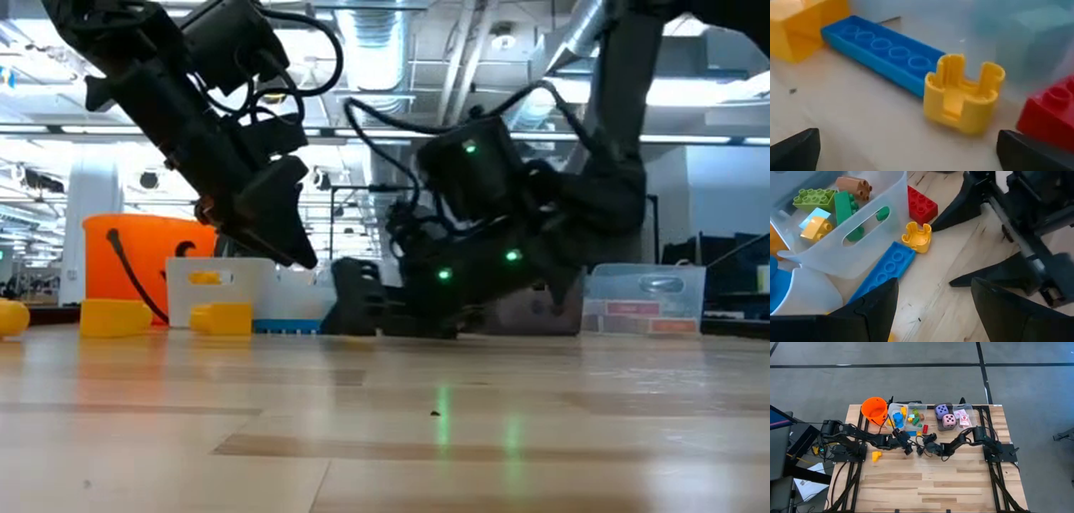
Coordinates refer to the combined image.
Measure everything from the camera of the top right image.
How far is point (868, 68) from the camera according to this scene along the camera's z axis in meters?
0.157

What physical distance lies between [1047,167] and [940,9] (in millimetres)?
103

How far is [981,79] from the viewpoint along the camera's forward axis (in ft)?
0.402

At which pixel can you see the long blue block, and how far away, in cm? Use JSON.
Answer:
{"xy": [882, 54], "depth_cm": 14.7}

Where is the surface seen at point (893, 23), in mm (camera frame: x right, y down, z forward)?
(-24, -50, 204)

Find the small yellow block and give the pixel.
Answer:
(963,94)

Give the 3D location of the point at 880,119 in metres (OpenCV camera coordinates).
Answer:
(-0.021, 0.017, 0.124)

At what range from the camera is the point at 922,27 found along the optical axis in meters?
0.176

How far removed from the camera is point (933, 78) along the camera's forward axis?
0.118 meters

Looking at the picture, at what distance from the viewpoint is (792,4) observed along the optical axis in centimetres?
16.2

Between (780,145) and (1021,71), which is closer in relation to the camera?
(780,145)

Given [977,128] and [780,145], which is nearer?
[780,145]

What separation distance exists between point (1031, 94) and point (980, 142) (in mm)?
43

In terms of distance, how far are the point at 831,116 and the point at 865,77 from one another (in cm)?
3.5

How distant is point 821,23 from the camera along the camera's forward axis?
172 mm

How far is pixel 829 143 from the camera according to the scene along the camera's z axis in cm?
11.1

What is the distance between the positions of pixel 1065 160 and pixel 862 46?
0.118 metres

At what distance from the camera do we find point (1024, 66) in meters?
0.128

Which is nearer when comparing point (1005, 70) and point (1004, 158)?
point (1004, 158)
